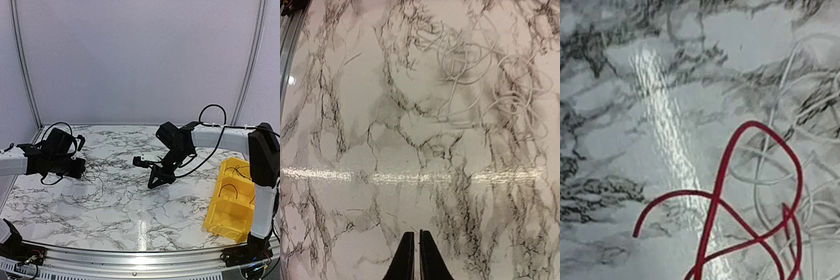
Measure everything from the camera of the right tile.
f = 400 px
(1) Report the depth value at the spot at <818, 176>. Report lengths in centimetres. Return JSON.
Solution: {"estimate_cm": 22.5}
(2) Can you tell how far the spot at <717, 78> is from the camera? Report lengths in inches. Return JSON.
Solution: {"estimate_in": 8.9}
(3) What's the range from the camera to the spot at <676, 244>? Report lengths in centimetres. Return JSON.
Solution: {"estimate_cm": 20.8}
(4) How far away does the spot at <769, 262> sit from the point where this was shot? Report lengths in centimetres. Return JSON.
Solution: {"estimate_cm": 21.3}
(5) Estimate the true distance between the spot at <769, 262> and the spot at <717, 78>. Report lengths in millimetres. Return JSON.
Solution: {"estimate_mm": 107}
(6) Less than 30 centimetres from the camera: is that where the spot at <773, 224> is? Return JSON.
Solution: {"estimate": true}
